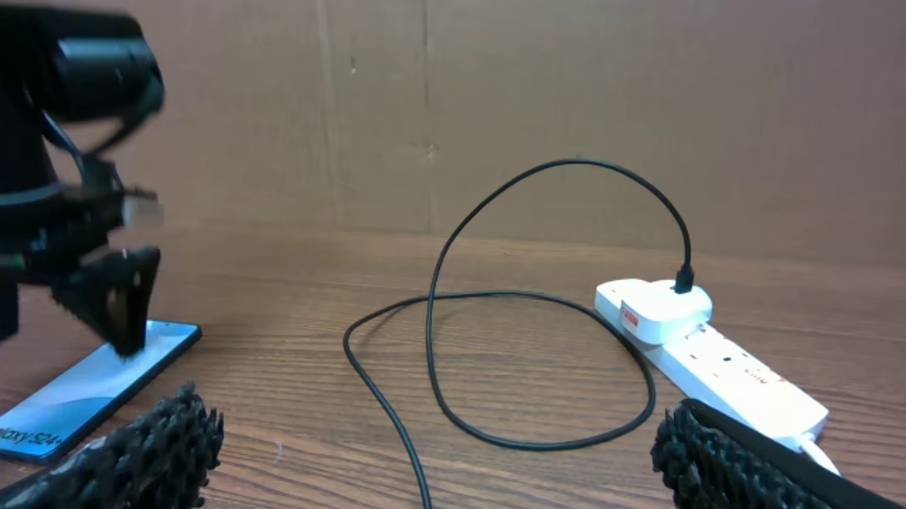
how much left or right till im lined up with the phone @ (48, 423)
Answer in metres. No need to be exact.
=> 0.30 left
Is the gripper going to be short of the phone @ (48, 423) even after moving 0.1 metres in the direction it points? (yes/no)
=> Yes.
need the TCP aimed at the phone @ (48, 423), camera frame up or down?
=> down
